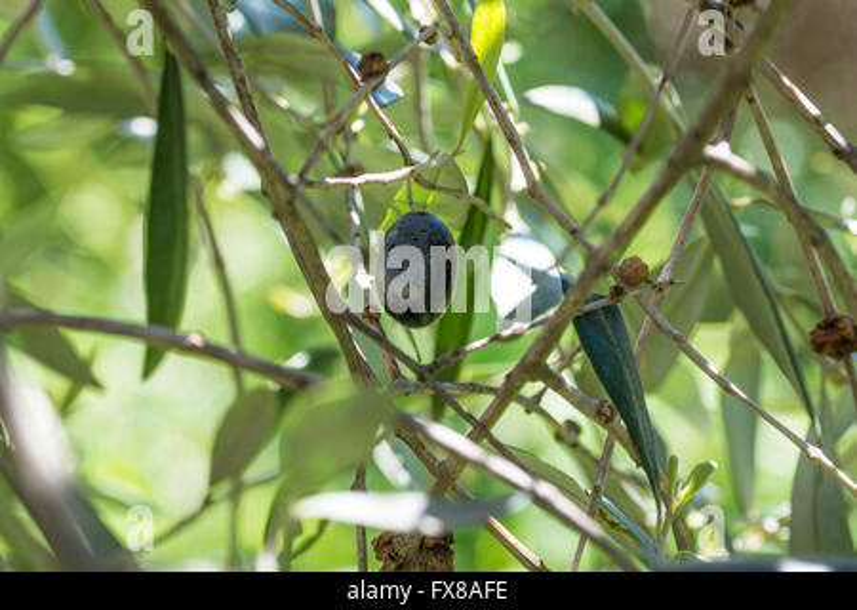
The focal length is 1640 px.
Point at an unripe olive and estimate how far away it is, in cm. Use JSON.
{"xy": [423, 279], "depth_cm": 30.5}
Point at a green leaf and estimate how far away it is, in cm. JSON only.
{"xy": [166, 214], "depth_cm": 26.8}
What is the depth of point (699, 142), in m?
0.24
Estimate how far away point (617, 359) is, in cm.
30.3
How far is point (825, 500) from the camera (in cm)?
35.0
